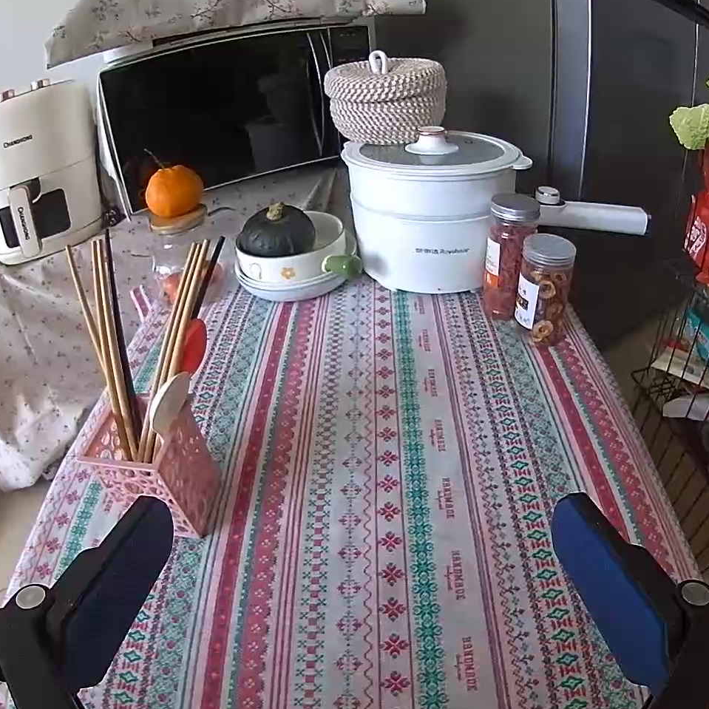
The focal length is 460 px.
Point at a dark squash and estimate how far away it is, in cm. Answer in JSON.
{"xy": [277, 230], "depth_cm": 55.6}
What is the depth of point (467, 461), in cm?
38.5
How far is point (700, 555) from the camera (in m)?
0.459
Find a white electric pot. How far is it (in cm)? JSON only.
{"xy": [421, 197], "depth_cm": 48.2}
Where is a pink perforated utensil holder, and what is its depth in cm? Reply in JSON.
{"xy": [182, 474], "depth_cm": 31.4}
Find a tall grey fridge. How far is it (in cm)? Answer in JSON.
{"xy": [573, 23], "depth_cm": 46.1}
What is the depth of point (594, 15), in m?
0.432
